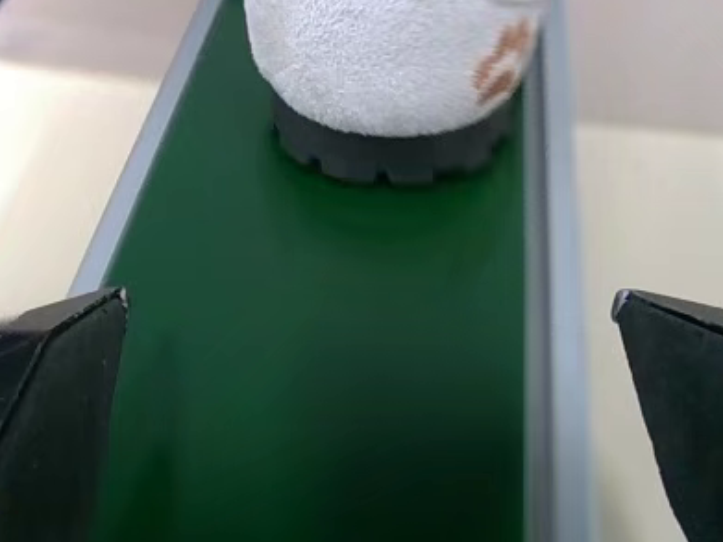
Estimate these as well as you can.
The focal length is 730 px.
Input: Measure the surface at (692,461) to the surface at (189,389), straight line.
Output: 0.076 m
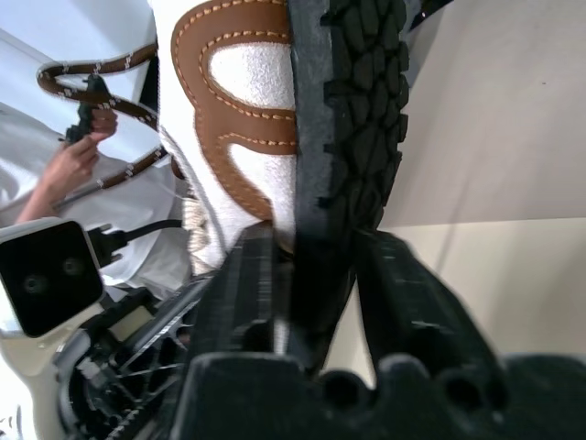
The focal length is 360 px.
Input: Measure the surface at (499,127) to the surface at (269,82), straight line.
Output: 0.317 m
